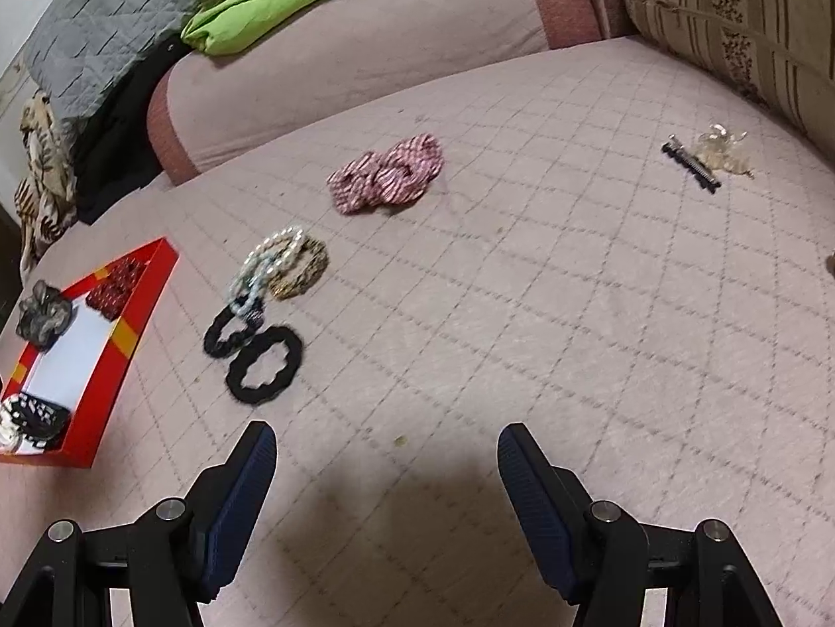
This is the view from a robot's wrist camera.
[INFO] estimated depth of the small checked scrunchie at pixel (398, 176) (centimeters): 28.9
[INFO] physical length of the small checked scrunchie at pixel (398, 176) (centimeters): 9.5
